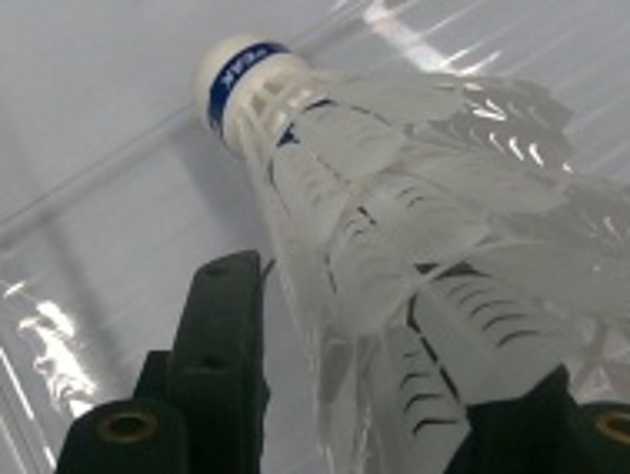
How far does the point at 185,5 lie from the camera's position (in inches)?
8.15

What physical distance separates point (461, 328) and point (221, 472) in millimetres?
34

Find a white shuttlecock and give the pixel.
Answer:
(458, 255)

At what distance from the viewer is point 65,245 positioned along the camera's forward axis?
184mm

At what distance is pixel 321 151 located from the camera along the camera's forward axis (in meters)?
0.128

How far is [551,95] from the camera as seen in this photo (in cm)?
17.9

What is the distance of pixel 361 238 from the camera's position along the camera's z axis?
107mm

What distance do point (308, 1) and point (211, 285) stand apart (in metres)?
0.126

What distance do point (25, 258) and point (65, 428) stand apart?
46 millimetres

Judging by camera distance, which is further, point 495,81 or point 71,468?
point 495,81

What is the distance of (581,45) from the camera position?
184 mm

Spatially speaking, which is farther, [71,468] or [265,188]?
[265,188]

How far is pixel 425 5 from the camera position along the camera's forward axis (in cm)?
19.5

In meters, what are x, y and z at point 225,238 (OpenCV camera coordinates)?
(-0.022, 0.001, 0.178)

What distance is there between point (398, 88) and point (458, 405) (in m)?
0.089

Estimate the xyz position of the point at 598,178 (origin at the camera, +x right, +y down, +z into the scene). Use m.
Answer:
(0.064, -0.013, 0.169)

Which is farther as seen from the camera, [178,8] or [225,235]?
[178,8]

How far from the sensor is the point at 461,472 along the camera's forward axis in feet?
0.253
